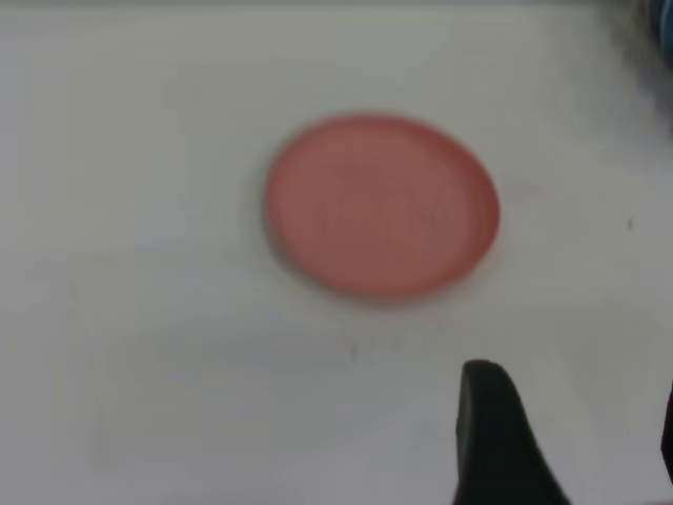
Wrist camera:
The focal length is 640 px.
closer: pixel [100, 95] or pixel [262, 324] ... pixel [262, 324]
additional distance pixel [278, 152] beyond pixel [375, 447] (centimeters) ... 12.6
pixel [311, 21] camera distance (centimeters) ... 66.2
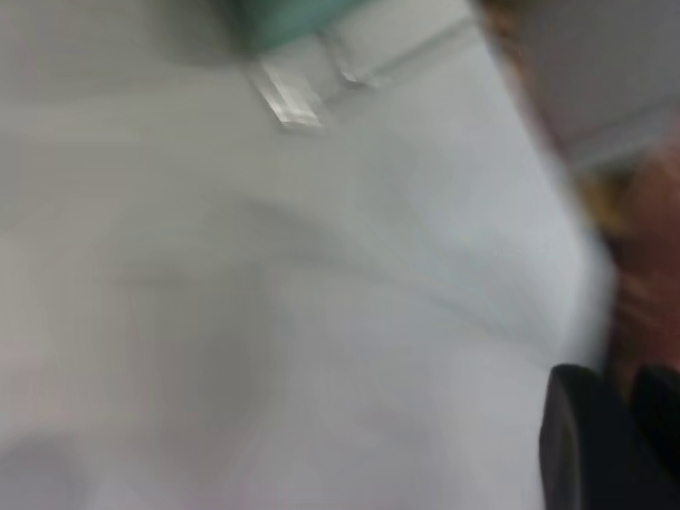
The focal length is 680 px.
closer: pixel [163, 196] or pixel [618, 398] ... pixel [618, 398]
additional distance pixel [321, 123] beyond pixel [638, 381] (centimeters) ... 25.5
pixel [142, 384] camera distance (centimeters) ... 24.3
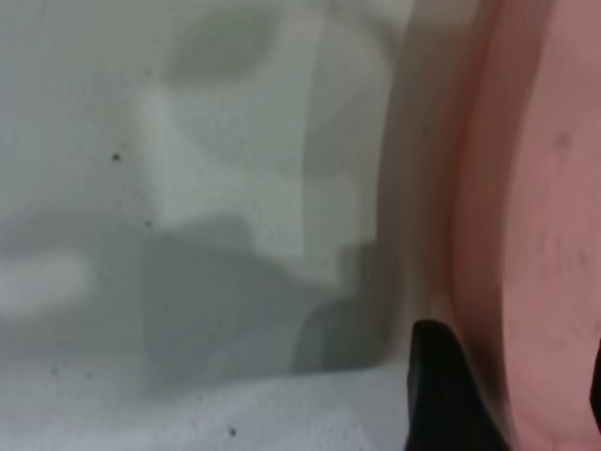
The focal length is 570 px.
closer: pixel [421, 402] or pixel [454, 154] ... pixel [421, 402]
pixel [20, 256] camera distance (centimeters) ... 8.8
